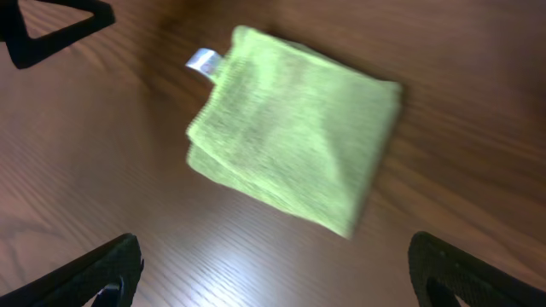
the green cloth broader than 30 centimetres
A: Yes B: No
B
